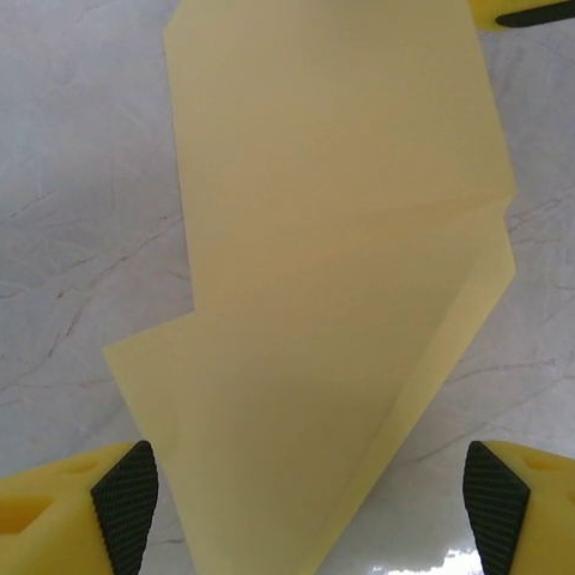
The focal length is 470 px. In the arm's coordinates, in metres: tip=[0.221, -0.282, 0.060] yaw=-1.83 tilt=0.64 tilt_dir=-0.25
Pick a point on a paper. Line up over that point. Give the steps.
Paper: at (336, 264)
Where the gripper would land: (309, 440)
Error right in the picture: about 0.009 m
Error up in the picture: about 0.050 m
Picture right, in the arm's axes = (cos(yaw), sin(yaw)) = (cos(-1.83), sin(-1.83)) = (-0.256, -0.967)
Picture up, in the arm's axes = (-sin(yaw), cos(yaw)) = (0.967, -0.256)
Move = error right * picture right + error up * picture up = 0.009 * (-0.256, -0.967) + 0.050 * (0.967, -0.256) = (0.046, -0.022) m
Target = tip + move = (0.221, -0.282) + (0.046, -0.022) = (0.267, -0.304) m
Distance to move = sqrt(0.046^2 + (-0.022)^2) = 0.051 m
Already lined up (within 0.02 m)? 0.051 >= 0.02, so no
